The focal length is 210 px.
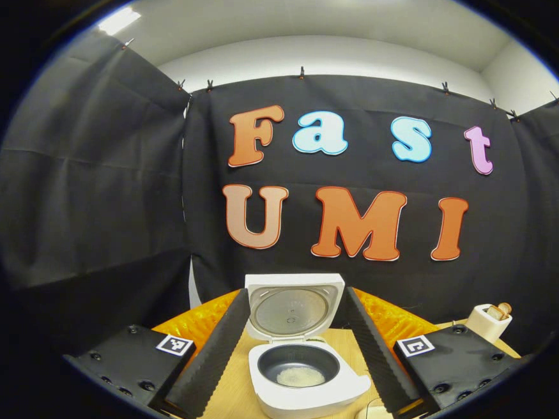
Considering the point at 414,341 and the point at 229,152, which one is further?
the point at 229,152

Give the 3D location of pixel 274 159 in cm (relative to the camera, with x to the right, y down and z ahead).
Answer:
(-2.4, -24.0, 84.0)

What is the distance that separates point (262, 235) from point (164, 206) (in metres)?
0.479

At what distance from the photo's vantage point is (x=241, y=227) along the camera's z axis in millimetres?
896

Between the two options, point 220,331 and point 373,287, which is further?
point 373,287

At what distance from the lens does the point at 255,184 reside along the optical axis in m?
0.865

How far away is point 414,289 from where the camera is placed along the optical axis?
2.193 ft

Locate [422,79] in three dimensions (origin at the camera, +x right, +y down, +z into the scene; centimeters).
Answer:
(77.4, -83.0, 69.3)

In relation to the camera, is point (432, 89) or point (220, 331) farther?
point (432, 89)

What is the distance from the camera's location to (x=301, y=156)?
80.8 cm

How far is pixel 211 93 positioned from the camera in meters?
0.939

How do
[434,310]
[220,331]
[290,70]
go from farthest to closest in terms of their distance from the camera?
1. [290,70]
2. [434,310]
3. [220,331]

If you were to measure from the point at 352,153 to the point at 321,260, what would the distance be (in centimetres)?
50.4

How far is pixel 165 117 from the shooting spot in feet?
2.654

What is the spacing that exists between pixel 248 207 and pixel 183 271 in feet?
1.695

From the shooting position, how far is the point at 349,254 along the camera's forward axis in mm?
750

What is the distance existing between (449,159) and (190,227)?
1286 mm

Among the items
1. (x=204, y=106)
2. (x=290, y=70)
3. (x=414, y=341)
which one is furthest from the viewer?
(x=204, y=106)

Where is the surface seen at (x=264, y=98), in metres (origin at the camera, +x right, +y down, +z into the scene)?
(-0.086, -0.620, 0.865)

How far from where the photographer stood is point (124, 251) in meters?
0.578

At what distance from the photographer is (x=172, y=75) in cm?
96.9

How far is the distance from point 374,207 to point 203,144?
2.876ft

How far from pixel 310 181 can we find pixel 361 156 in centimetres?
23.6
